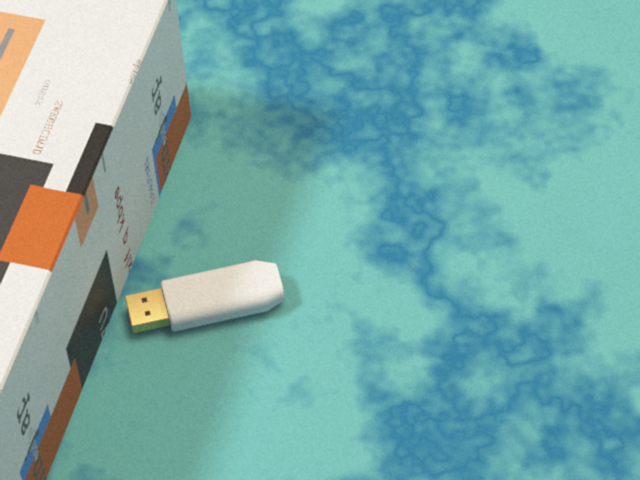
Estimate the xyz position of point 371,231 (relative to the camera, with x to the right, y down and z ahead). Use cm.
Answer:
(1.7, -0.3, 71.1)

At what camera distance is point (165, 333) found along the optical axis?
2.264 ft

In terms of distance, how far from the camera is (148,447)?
665 millimetres

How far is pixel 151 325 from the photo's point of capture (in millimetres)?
686

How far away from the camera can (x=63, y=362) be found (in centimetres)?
65.3

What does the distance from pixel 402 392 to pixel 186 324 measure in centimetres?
7.2

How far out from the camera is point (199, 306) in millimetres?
684

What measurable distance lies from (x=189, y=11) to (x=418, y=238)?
0.425ft

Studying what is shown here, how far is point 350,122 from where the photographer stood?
29.11 inches

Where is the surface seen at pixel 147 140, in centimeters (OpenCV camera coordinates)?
(-5.5, -3.2, 69.5)

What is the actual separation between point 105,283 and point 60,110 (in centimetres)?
5.8

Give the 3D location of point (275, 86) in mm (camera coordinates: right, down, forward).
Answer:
(-15, -53, 750)

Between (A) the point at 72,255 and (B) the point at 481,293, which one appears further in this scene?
(B) the point at 481,293

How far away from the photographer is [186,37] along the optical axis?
765mm

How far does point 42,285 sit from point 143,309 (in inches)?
2.79

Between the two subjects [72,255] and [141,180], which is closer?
[72,255]

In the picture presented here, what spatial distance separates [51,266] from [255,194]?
11.4 centimetres

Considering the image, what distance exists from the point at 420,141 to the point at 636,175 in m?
0.073

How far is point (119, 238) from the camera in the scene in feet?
2.249

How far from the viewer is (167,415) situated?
672 millimetres
